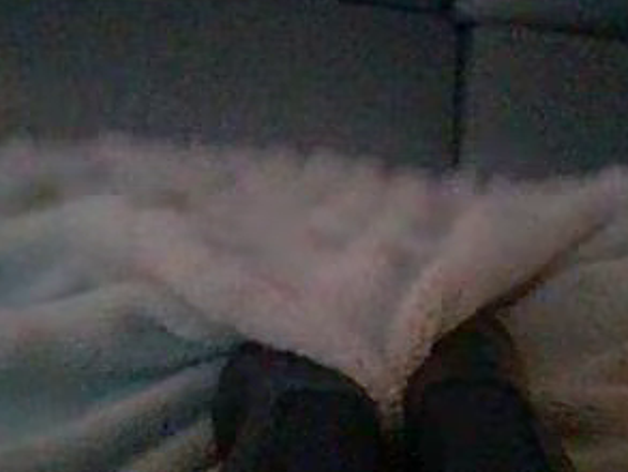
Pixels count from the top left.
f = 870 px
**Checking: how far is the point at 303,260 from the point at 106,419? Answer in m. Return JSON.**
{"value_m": 0.030}

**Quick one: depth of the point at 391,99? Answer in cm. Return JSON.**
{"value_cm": 67.0}

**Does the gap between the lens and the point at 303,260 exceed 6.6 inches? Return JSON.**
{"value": false}

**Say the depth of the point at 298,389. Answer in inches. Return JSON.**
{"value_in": 3.0}

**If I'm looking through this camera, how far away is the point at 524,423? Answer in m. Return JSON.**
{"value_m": 0.072}

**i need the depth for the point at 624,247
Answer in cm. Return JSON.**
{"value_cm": 12.9}

